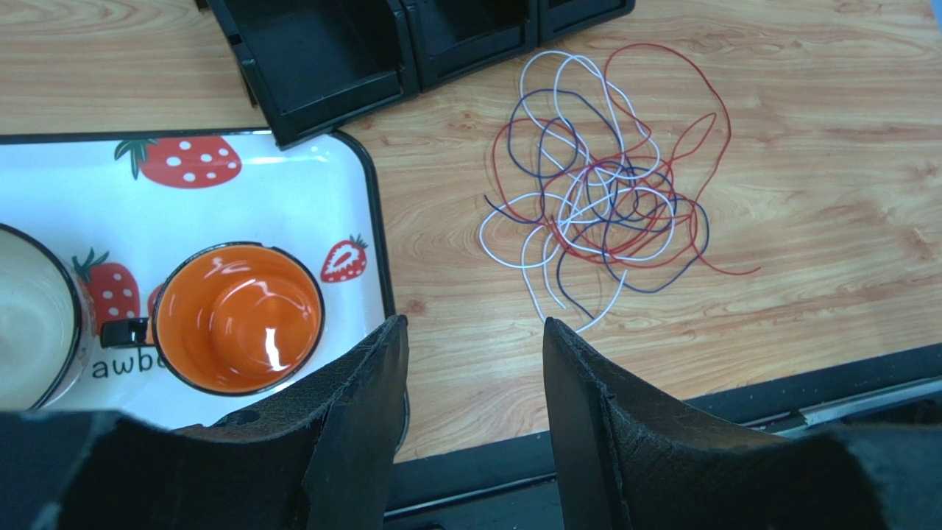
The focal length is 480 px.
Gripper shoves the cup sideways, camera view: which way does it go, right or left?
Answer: Left.
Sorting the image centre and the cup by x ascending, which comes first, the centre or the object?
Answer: The object.
